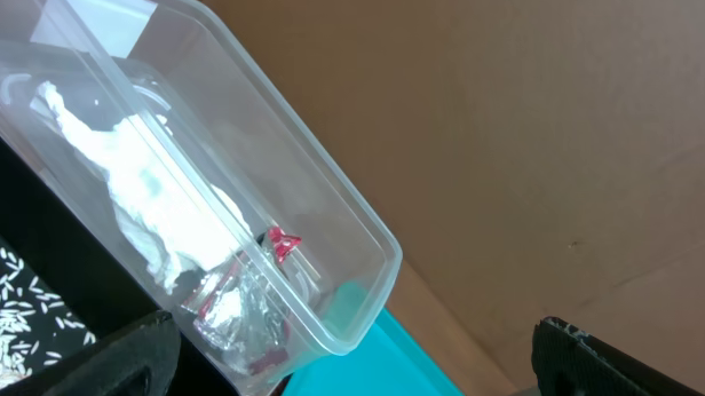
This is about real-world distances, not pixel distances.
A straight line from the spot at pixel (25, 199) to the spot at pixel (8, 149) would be 2.7 cm long.
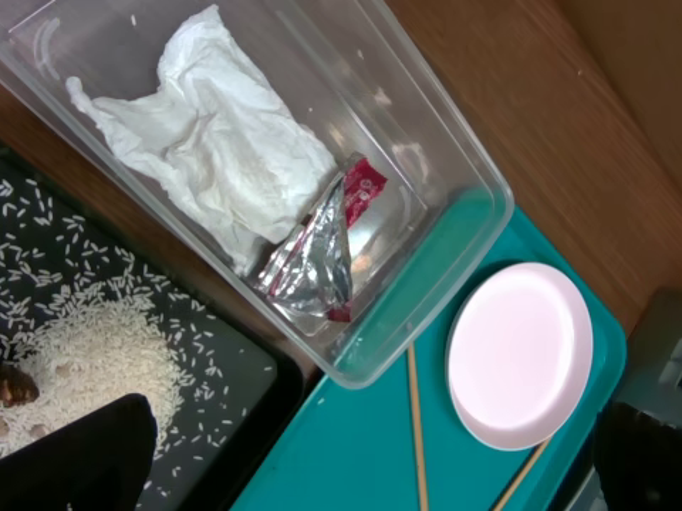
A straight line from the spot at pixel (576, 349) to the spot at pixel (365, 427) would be 25.2 cm long.
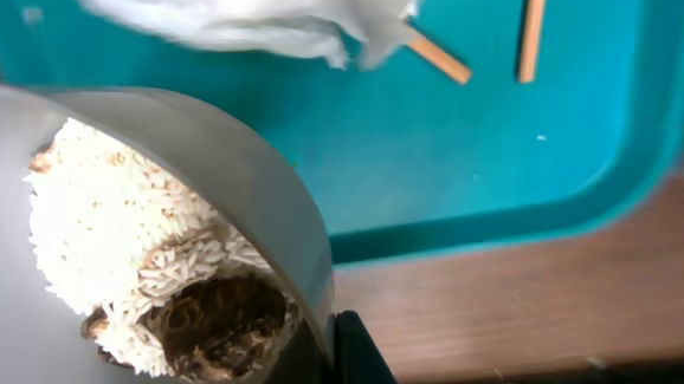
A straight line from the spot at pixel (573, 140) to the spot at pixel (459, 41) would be 7.8 cm long.
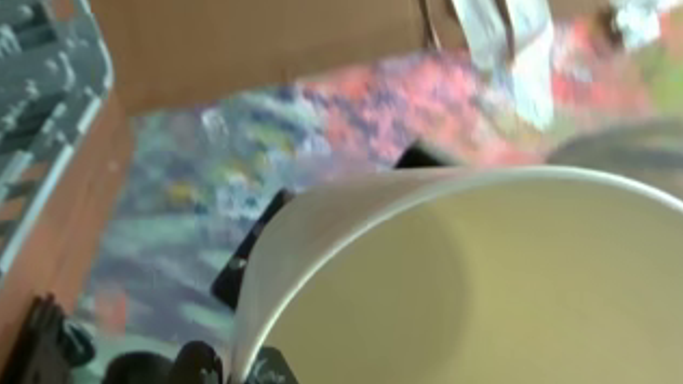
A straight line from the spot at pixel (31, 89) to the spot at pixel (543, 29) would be 70.4 cm long.
